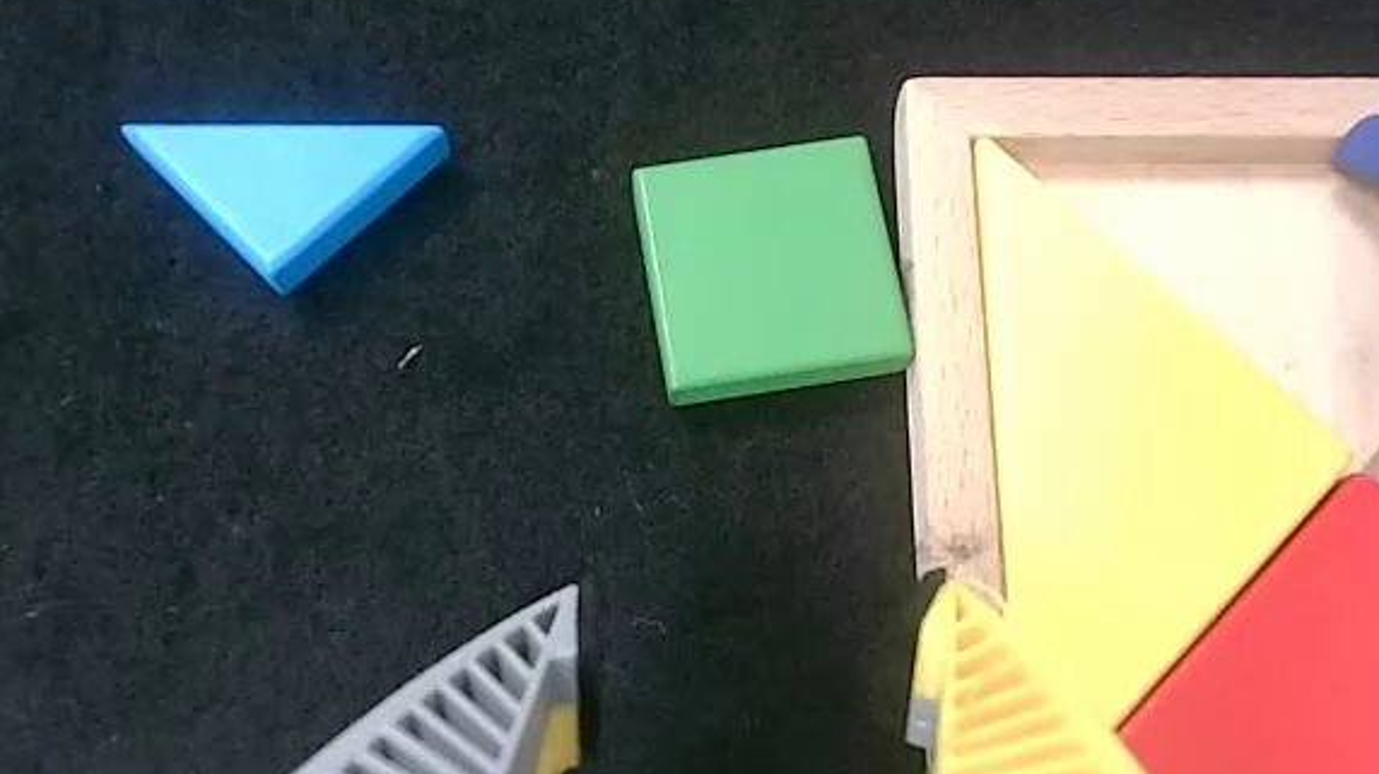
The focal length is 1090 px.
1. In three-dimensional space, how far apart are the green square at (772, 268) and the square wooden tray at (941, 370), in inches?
Best guess: 1.1 inches.
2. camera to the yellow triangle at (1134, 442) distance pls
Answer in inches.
The yellow triangle at (1134, 442) sits about 6.0 inches away.
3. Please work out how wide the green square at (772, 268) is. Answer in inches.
Looks like 1.4 inches.
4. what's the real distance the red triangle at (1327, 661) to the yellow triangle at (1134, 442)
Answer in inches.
~1.5 inches
